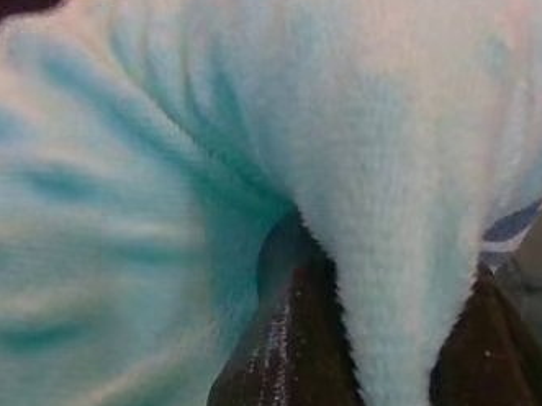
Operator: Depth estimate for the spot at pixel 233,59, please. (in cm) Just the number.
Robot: 9.8
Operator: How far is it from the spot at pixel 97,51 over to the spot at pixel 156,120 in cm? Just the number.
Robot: 2.3
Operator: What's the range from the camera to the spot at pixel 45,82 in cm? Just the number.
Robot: 12.6
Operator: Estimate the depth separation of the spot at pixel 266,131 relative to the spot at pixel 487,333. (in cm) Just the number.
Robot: 2.3
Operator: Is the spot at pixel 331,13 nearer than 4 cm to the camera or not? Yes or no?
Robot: no
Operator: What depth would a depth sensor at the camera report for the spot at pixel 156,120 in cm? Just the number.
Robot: 11.3
